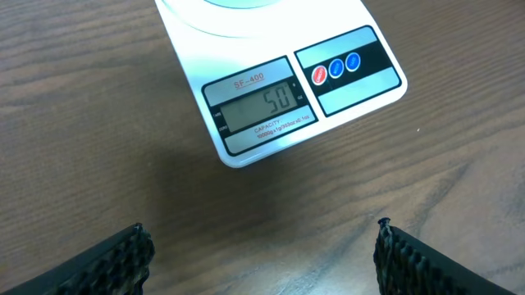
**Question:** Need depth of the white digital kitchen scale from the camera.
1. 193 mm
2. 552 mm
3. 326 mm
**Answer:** 1

